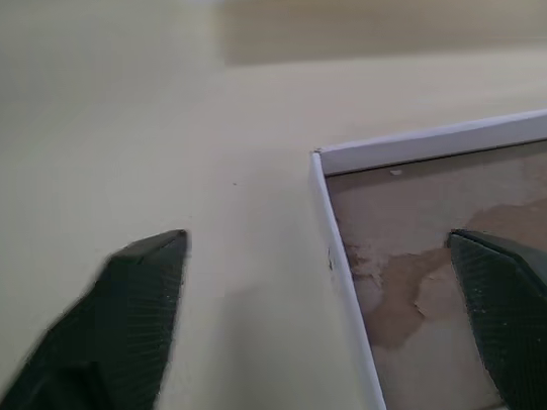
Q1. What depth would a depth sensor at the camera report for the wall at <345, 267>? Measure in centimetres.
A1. About 11.3 centimeters

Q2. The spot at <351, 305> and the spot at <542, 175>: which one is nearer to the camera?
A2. The spot at <351, 305>

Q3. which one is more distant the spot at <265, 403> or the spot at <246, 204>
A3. The spot at <246, 204>

